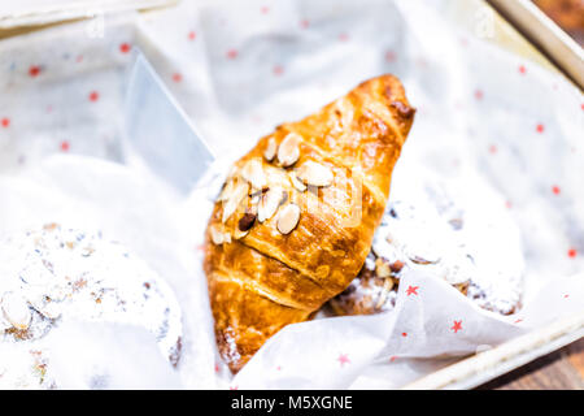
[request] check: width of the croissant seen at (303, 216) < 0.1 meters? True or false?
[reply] true
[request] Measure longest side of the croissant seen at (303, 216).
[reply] 0.142 meters
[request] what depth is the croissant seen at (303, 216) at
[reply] 0.378 meters
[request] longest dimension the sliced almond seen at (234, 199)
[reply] 0.020 meters
